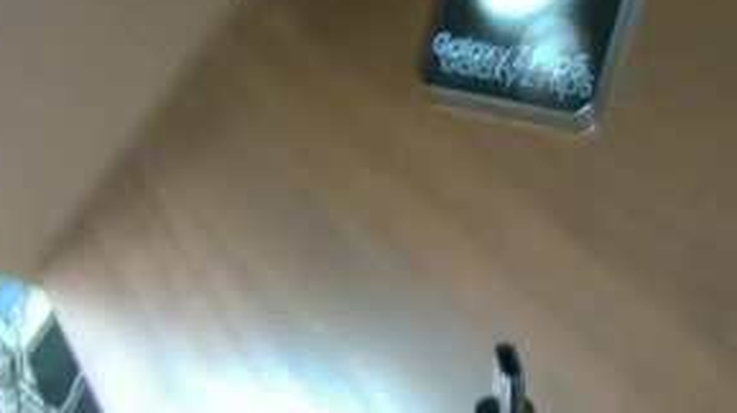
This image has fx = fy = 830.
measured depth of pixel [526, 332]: 0.525 meters
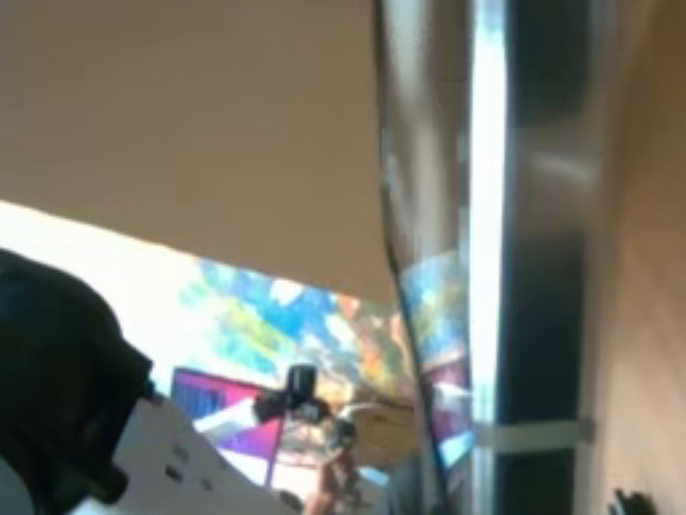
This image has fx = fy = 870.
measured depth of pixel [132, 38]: 0.866 meters
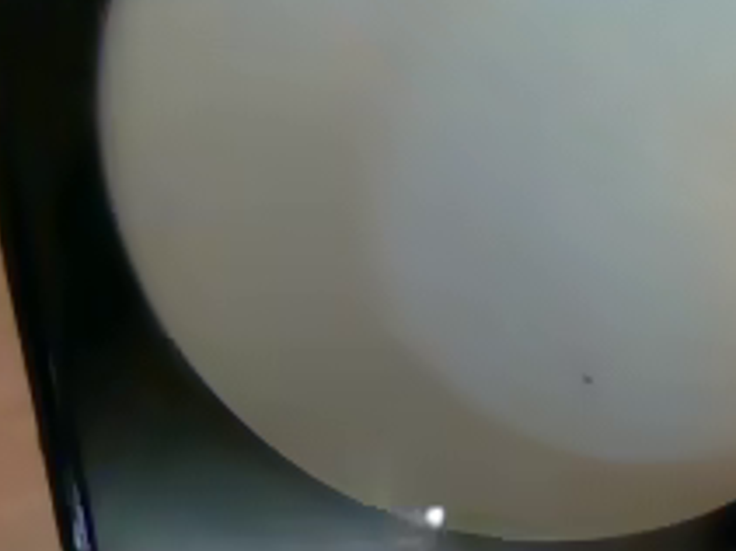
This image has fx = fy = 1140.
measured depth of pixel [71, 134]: 0.076 meters
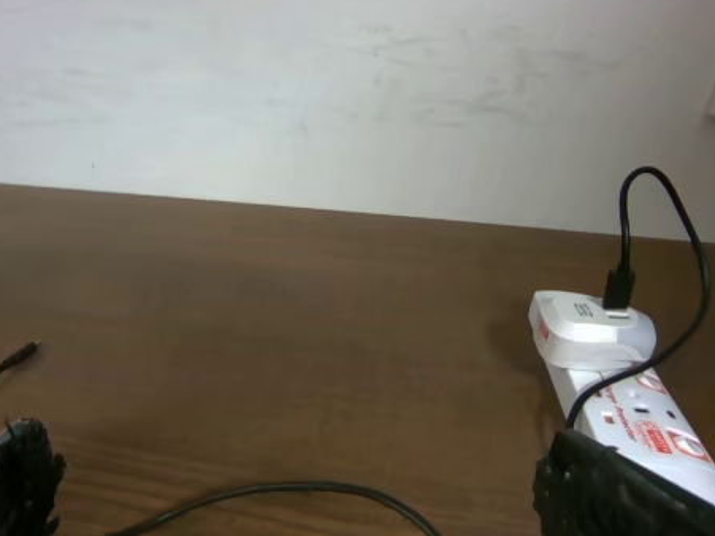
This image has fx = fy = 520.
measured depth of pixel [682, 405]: 0.381 meters
